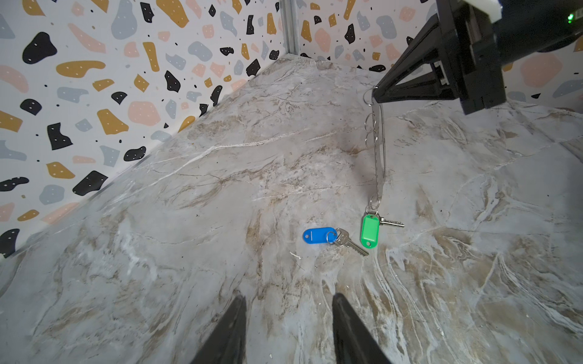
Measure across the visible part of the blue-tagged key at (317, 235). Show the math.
Actual size ≈ 5.1 cm
Edges: (302, 236), (337, 234)
Apparent size = √((337 − 302)² + (236 − 234)²) = 35 px
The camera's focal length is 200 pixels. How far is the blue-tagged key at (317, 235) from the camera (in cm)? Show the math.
Depth = focal length × actual size ÷ apparent size = 200 × 5.1 ÷ 35 = 29.1 cm
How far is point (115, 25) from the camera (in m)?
0.366
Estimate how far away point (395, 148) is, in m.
0.374
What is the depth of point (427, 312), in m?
0.232
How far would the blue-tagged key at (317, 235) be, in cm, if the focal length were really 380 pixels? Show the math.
Depth = focal length × actual size ÷ apparent size = 380 × 5.1 ÷ 35 = 55.4 cm
